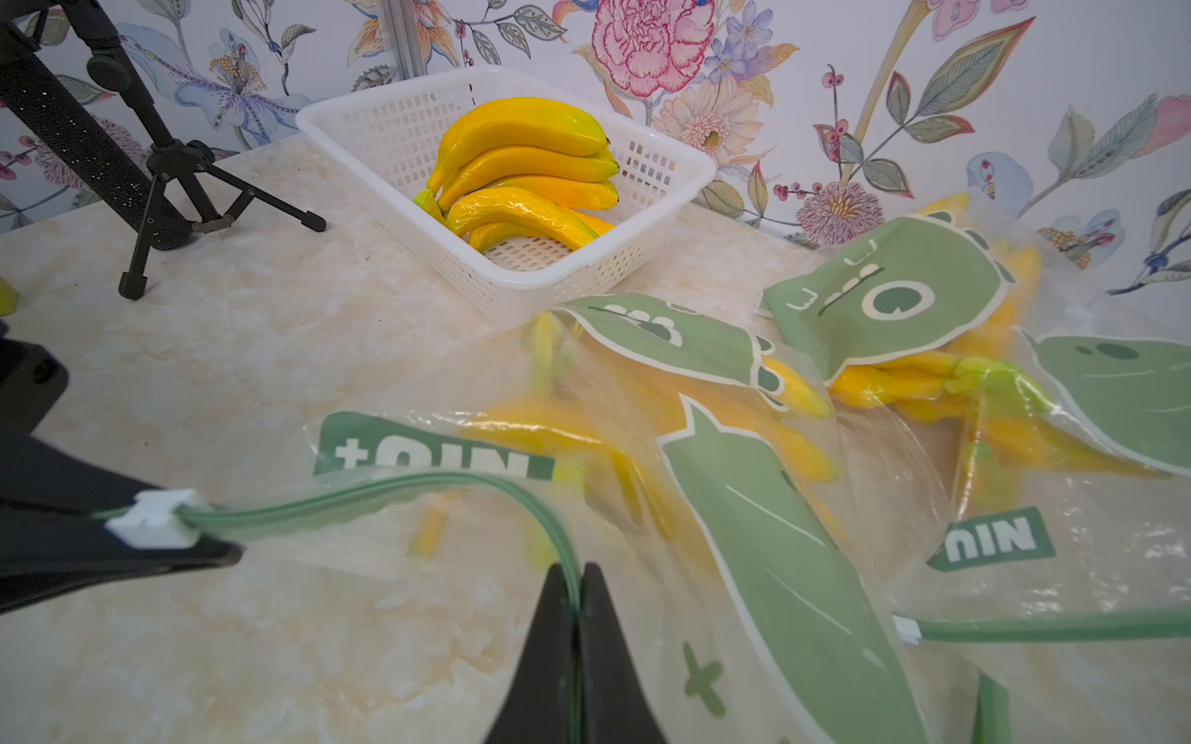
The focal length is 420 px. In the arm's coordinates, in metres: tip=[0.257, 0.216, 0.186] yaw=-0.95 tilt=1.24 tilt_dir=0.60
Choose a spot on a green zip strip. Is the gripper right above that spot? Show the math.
Green zip strip: at (1019, 633)
Where the gripper would land: (563, 706)
Error right in the image ≈ 0.244 m
Error up in the image ≈ 0.030 m
Image right, in the arm's axes = (cos(yaw), sin(yaw)) = (cos(-0.95), sin(-0.95)) = (0.582, -0.813)
Image up, in the arm's axes = (-sin(yaw), cos(yaw)) = (0.813, 0.582)
Move = error right × image right + error up × image up = 0.244 × (0.582, -0.813) + 0.030 × (0.813, 0.582) = (0.166, -0.181) m
Target = tip + move = (0.257, 0.216) + (0.166, -0.181) = (0.423, 0.035) m
Length of the move = √(0.166² + (-0.181)²) = 0.246 m
Lined up (within 0.02 m)? 0.246 ≥ 0.02, so no
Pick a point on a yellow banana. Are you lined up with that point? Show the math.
Yellow banana: at (539, 122)
Where the gripper would land: (563, 706)
Error right in the image ≈ -0.041 m
Error up in the image ≈ 0.385 m
Image right, in the arm's axes = (cos(yaw), sin(yaw)) = (cos(-0.95), sin(-0.95)) = (0.582, -0.813)
Image up, in the arm's axes = (-sin(yaw), cos(yaw)) = (0.813, 0.582)
Move = error right × image right + error up × image up = -0.041 × (0.582, -0.813) + 0.385 × (0.813, 0.582) = (0.289, 0.257) m
Target = tip + move = (0.257, 0.216) + (0.289, 0.257) = (0.546, 0.473) m
Length of the move = √(0.289² + 0.257²) = 0.387 m
Lined up (within 0.02 m)? 0.387 ≥ 0.02, so no
